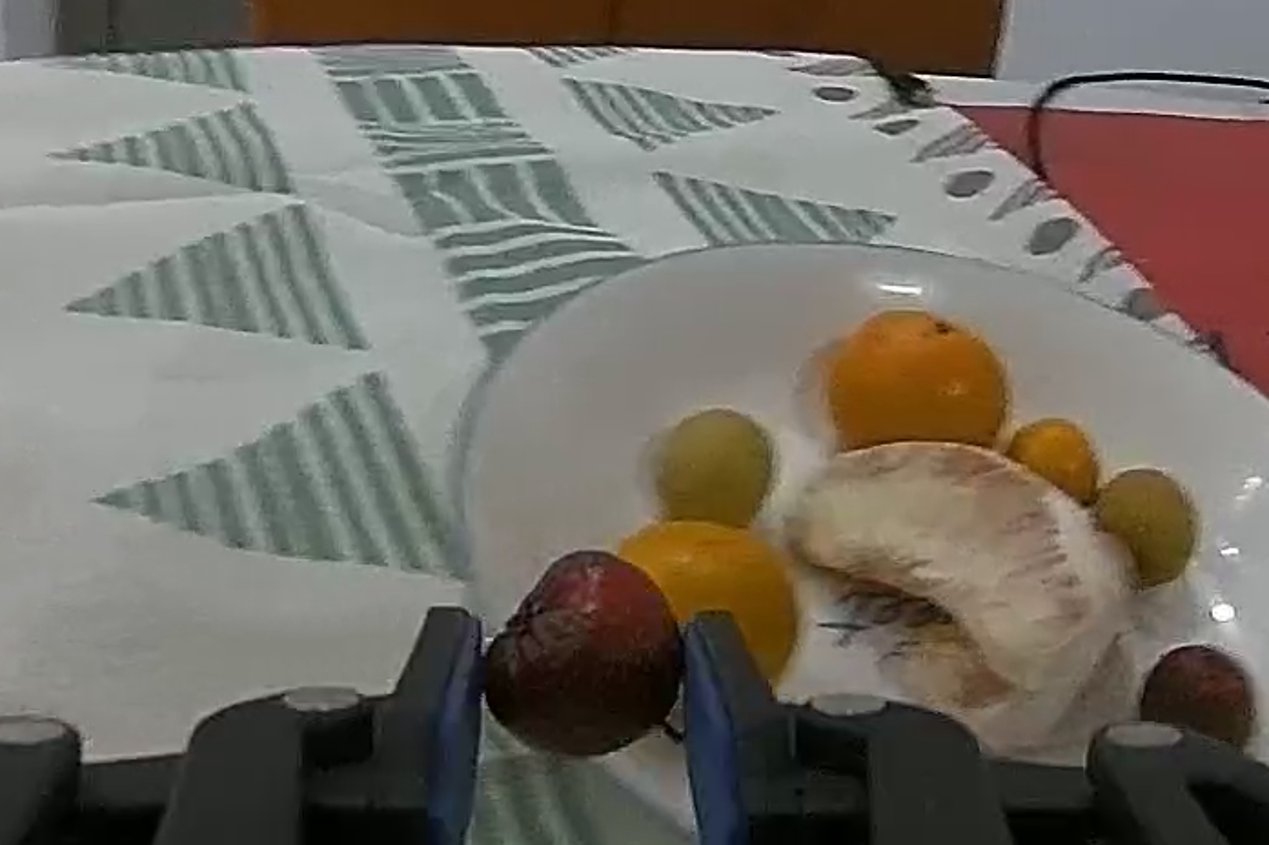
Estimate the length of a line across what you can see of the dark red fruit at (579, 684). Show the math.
Physical size ≈ 2.2 cm
Edge pixels: (532, 748), (654, 584)
Size in the image = sqrt((654 - 532)^2 + (748 - 584)^2) = 204 px
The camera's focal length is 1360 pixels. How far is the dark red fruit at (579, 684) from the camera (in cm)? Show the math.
Depth = focal length * physical size / size in the image = 1360 * 2.2 / 204 = 14.7 cm
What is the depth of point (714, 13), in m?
0.824
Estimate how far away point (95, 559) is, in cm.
26.1
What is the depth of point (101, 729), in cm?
22.9
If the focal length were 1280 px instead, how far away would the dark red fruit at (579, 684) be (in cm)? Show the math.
Depth = focal length * physical size / size in the image = 1280 * 2.2 / 204 = 13.8 cm
